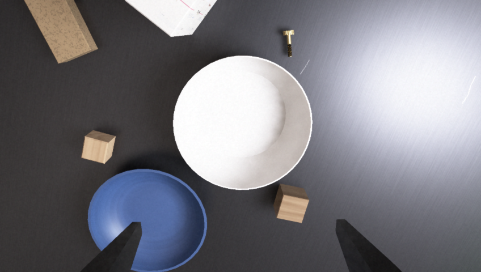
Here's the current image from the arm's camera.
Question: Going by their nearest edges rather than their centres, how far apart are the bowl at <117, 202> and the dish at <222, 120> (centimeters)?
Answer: 2.5 cm

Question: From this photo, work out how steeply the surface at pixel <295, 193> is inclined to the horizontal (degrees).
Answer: 90 degrees

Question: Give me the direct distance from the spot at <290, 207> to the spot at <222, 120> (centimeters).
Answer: 12.9 cm

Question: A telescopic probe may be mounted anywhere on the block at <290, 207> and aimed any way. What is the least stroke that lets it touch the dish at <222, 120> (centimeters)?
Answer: 2.9 cm

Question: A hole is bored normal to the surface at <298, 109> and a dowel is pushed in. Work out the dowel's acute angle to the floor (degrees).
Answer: 29 degrees

